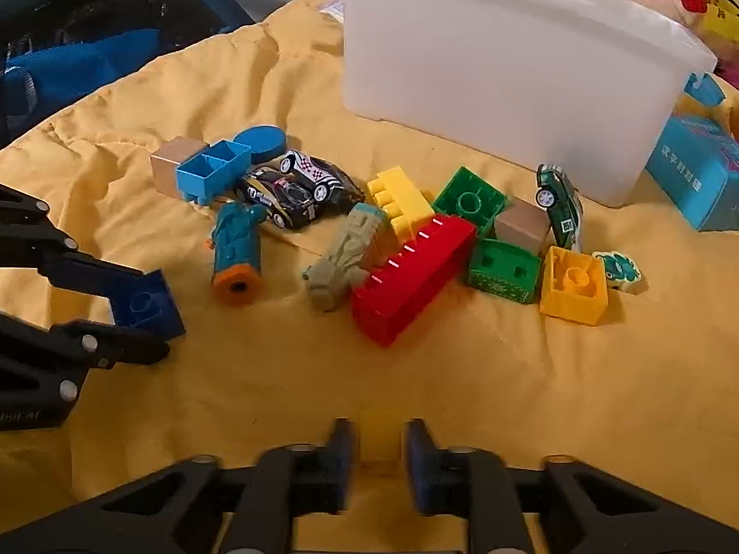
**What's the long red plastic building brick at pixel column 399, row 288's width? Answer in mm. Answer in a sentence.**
From the image, the width of the long red plastic building brick at pixel column 399, row 288 is estimated at 27 millimetres.

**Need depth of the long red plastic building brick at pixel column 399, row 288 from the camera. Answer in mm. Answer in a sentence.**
In camera coordinates, the long red plastic building brick at pixel column 399, row 288 has a depth of 192 millimetres.

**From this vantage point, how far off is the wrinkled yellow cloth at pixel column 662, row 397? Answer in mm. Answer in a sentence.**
Measured from the camera, the wrinkled yellow cloth at pixel column 662, row 397 is 187 millimetres away.

